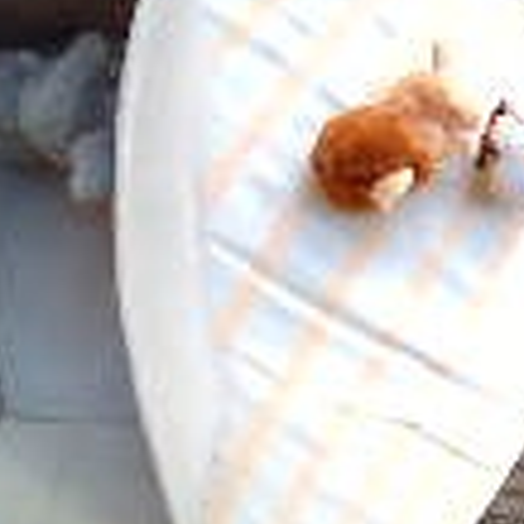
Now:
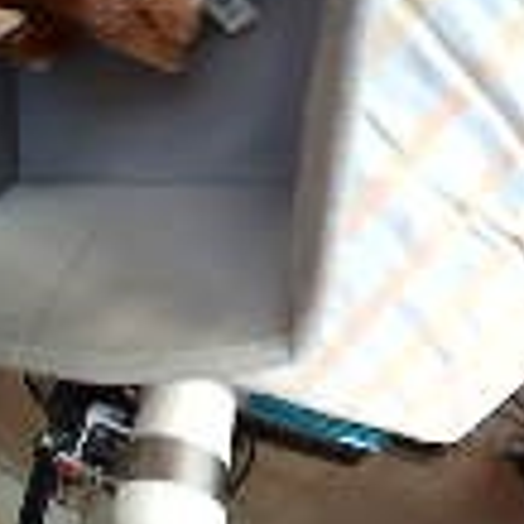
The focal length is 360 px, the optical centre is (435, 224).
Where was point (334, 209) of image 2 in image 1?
[171, 487]
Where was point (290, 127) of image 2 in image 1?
hidden
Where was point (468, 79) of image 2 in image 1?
[320, 312]
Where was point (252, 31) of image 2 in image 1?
hidden
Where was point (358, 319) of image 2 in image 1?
[286, 510]
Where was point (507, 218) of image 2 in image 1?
[391, 409]
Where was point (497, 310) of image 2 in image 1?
[412, 483]
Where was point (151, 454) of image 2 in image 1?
out of view
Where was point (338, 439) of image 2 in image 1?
out of view
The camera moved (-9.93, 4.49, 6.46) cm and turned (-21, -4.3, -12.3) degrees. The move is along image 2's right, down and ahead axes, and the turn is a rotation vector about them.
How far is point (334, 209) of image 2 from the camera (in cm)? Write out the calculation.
Same point in image 1: (171, 487)
Lens distortion: too large to triangulate
Depth ≈ 8.5 cm
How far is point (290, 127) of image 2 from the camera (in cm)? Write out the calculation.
Same point in image 1: hidden, so can't triangulate
Depth ≈ 20.7 cm
